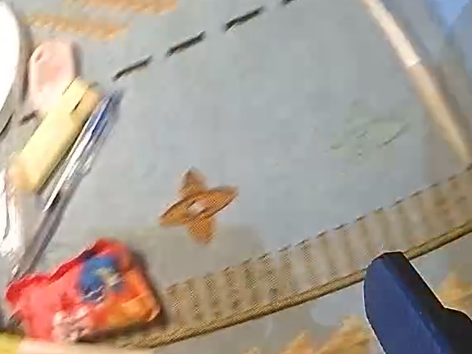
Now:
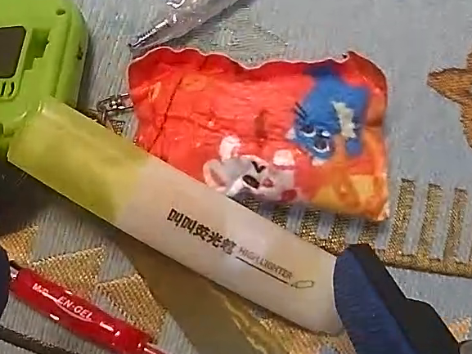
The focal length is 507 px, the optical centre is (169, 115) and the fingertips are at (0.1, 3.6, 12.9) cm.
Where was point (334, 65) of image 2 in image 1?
[89, 251]
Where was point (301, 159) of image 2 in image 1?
[90, 308]
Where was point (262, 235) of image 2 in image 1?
out of view
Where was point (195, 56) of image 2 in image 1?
[28, 280]
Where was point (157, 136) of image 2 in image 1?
[31, 327]
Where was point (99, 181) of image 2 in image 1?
out of view
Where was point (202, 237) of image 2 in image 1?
out of view
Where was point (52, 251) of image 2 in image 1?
out of view
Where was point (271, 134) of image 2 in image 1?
[71, 303]
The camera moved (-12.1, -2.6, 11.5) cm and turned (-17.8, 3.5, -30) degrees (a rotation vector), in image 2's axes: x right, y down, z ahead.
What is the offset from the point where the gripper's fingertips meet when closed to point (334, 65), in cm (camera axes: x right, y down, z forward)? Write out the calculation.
In image 1: (89, 251)
Lens distortion: small
Corrected for the turn = (89, 251) rotated by (17.8, -3.5, 30) degrees = (43, 33)
Shift in x = 43 - 334 = -291 px
Pixels from centre = 43 - 169 = -126 px
Depth = (focal length * move right - pixels from centre * move ahead) / shift = (507 * (-12.1) - (-126) * 11.5) / (-291) = (-6134.7 - (-1449)) / (-291) = -4685.7 / (-291) = 16.1 cm
Right of the camera ~ 5.5 cm
Down from the camera ~ -1.6 cm
Offset = (right, down, depth) - fingertips = (5.5, -1.6, 16.1) - (0.1, 3.6, 12.9) = (5.4, -5.2, 3.2) cm
Between the fingers? no
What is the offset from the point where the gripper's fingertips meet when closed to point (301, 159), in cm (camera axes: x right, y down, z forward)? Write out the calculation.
In image 1: (90, 308)
Lens distortion: too large to triangulate
Depth by eye ~ 14.6 cm
Right of the camera = (x - centre x) * depth / focal length = (301 - 169) * 14.6 / 507 = 3.8 cm
Down from the camera = (y - centre y) * depth / focal length = (159 - 115) * 14.6 / 507 = 1.3 cm
Offset = (right, down, depth) - fingertips = (3.8, 1.3, 14.6) - (0.1, 3.6, 12.9) = (3.7, -2.3, 1.7) cm
Between the fingers? no
